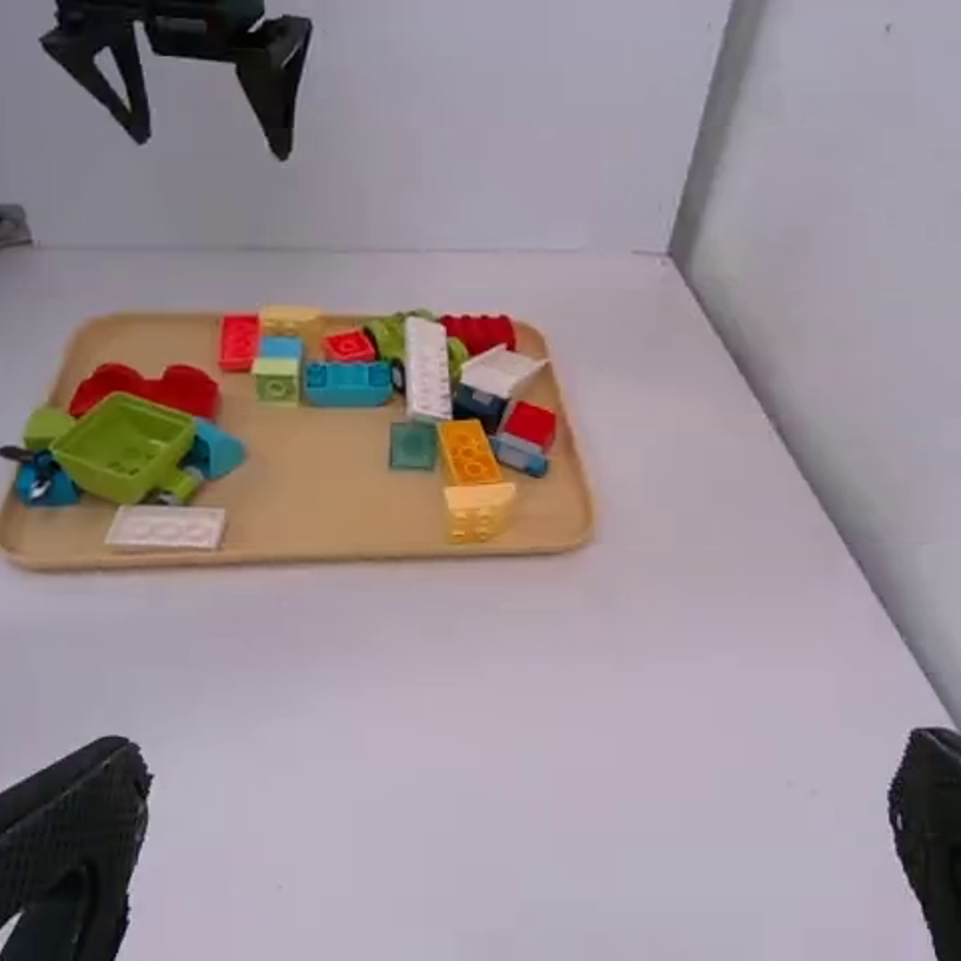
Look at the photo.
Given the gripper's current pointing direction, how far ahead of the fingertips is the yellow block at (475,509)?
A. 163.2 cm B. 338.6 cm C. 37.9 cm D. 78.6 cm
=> C
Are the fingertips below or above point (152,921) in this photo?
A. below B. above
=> B
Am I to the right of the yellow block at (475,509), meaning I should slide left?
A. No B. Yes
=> B
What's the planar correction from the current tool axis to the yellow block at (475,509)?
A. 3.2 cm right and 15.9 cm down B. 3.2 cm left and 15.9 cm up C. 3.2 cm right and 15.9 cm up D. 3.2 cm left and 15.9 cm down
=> D
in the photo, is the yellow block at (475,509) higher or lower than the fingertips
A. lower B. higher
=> B
